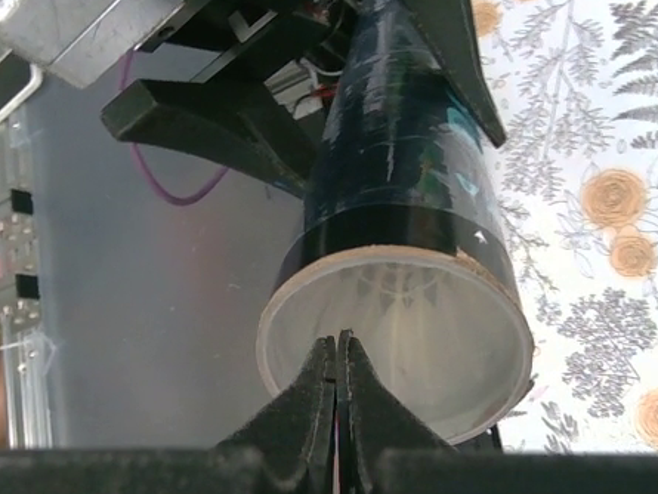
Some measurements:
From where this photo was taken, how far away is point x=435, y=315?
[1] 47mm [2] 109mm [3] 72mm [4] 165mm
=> 4
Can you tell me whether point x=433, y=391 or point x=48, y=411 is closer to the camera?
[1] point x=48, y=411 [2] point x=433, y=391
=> 2
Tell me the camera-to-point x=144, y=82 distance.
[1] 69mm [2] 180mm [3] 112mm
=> 2
